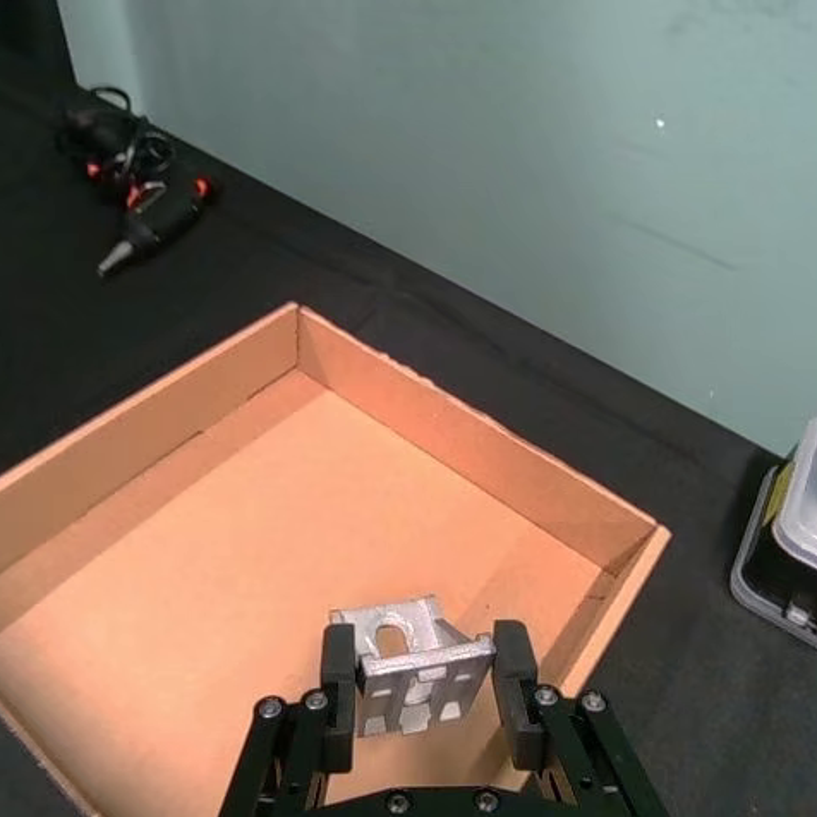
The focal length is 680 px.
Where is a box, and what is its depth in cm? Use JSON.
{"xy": [145, 579], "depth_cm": 26.5}
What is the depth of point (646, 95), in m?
0.55
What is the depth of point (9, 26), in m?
0.81
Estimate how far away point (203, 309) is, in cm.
38.9
